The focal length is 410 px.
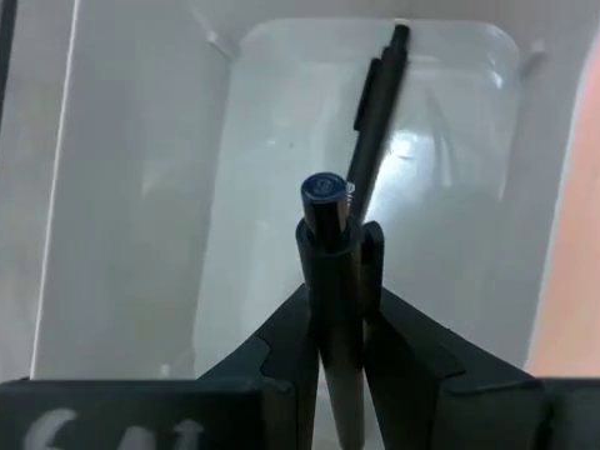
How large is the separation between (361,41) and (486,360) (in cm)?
14.7

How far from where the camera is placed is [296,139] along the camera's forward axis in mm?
181

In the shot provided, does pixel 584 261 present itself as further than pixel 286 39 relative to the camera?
No

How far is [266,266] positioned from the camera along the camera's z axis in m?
0.18

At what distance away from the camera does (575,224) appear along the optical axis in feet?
0.49

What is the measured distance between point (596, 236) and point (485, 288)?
0.04m

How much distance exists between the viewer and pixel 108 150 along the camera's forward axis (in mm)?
135

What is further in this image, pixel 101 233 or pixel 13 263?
pixel 13 263

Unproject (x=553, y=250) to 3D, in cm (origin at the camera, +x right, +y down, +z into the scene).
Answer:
(9.6, 1.0, 15.2)

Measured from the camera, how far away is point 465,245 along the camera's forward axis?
0.16m

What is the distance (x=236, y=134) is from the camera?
0.19 m

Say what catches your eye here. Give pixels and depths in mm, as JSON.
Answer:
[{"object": "black pen", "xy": [330, 270], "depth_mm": 72}]

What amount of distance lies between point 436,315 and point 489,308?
20 millimetres

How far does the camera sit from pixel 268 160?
0.18 m

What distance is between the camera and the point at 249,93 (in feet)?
0.61

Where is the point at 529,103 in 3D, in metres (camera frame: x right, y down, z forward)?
(0.088, -0.047, 0.155)

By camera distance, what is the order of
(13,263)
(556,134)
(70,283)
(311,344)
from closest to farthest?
(311,344) → (70,283) → (556,134) → (13,263)

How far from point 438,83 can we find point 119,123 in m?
0.12
